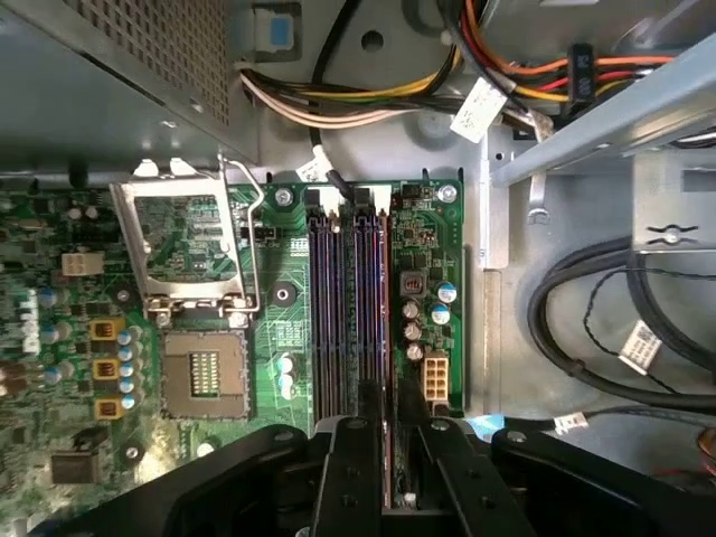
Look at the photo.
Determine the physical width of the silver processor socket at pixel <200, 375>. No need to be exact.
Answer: 0.04 metres
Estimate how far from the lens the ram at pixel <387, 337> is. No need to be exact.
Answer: 0.19 metres
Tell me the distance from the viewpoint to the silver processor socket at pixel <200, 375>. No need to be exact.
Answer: 0.20 metres
